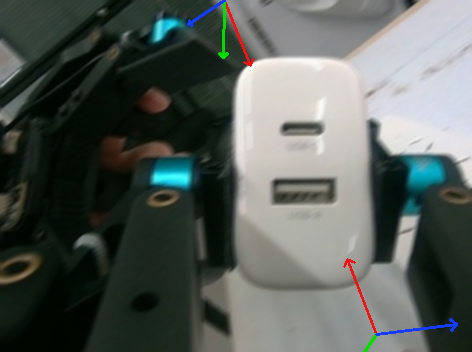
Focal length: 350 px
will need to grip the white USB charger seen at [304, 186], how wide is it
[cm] 3.4 centimeters.
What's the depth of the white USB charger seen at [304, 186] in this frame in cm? 8.8 centimeters.
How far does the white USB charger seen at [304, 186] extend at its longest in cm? 6.1 centimeters.
